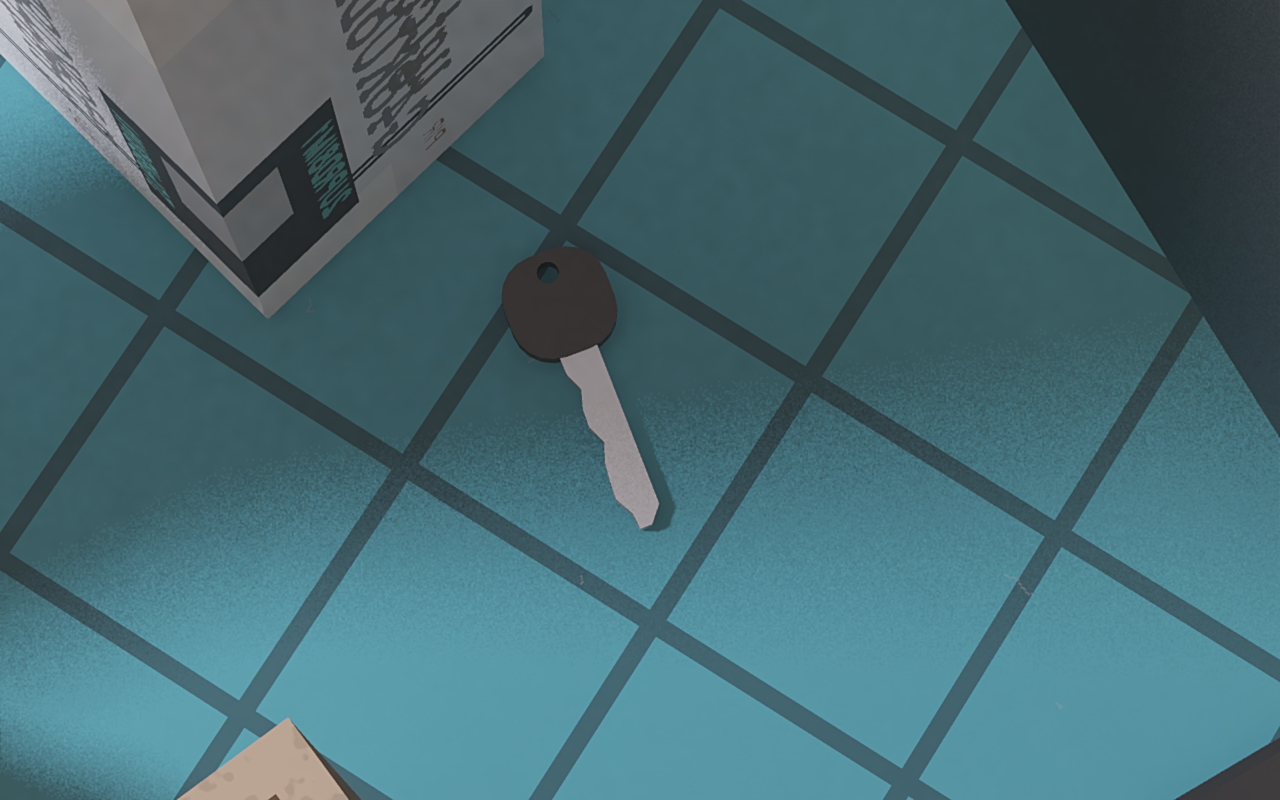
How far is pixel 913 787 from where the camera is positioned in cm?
56.0

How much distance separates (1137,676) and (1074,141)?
0.098 m

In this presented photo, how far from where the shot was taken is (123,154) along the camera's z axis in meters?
0.551

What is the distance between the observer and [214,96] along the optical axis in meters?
0.457

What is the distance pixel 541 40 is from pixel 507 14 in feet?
0.102

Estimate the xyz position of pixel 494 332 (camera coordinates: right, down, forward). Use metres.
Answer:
(-0.026, -0.012, 0.576)

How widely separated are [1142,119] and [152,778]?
0.213 meters

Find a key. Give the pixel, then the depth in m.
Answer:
(574, 341), 0.572 m

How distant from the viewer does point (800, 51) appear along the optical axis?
1.926 ft

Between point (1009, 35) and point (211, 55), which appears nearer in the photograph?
point (211, 55)

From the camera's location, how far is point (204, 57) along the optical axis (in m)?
0.441

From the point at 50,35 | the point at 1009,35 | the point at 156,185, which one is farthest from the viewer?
the point at 1009,35

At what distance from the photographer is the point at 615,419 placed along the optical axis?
0.570m

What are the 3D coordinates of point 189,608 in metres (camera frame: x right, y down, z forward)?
(-0.079, 0.037, 0.565)

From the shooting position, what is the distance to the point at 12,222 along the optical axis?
579 mm

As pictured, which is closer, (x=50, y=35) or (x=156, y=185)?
(x=50, y=35)

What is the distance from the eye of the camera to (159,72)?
0.432m

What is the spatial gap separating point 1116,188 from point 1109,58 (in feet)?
0.403
